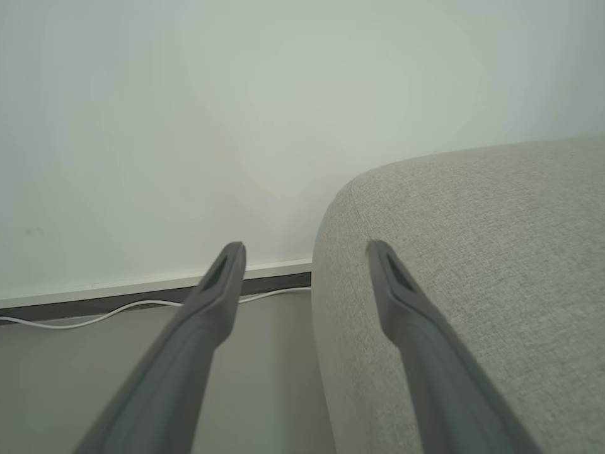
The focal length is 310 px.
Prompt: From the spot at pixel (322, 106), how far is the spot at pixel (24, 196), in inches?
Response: 18 inches.

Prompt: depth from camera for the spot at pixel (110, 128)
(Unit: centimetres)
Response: 40 centimetres.

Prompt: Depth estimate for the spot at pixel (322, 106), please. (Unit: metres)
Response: 0.42 metres.

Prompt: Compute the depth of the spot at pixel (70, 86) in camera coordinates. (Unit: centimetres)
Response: 36 centimetres.

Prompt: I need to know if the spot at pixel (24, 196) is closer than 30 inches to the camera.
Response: Yes.

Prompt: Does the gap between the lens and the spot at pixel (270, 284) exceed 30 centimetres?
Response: Yes.

